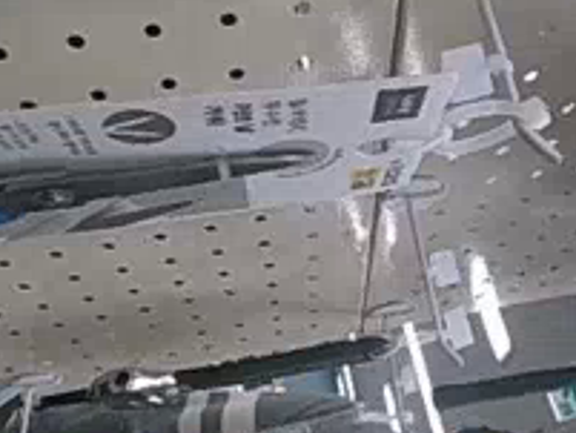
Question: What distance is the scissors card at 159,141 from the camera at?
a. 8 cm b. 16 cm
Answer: b

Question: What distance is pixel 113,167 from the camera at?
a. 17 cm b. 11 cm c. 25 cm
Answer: a

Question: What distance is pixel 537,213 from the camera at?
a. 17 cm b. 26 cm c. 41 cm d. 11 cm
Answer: c

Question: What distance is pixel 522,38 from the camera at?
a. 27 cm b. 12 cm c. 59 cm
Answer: a

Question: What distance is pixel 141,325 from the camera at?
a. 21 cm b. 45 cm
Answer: b

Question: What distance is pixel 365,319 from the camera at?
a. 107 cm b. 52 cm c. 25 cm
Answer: b

